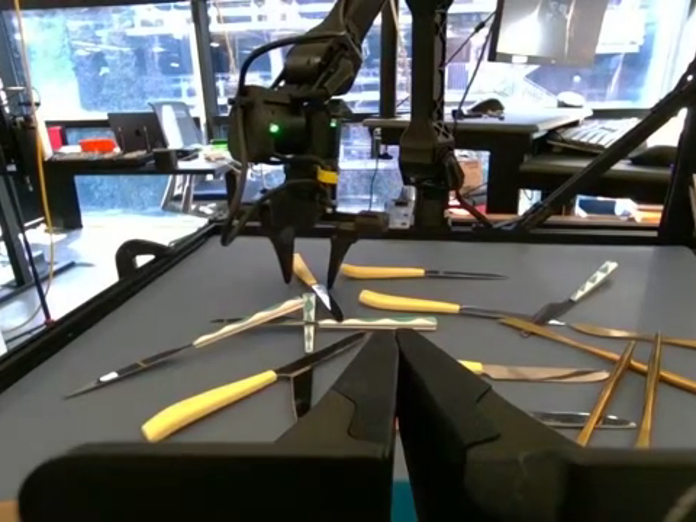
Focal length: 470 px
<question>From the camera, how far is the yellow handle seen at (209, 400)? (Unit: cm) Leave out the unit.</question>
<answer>35.8</answer>
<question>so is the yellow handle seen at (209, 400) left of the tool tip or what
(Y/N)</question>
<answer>Y.</answer>
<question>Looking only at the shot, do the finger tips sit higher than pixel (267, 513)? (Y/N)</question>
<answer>Y.</answer>
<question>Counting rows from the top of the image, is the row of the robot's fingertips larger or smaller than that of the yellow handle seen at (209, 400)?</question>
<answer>Smaller.</answer>
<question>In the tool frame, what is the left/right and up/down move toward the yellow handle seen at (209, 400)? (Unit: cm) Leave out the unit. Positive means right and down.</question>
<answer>-11.7, 16.4</answer>
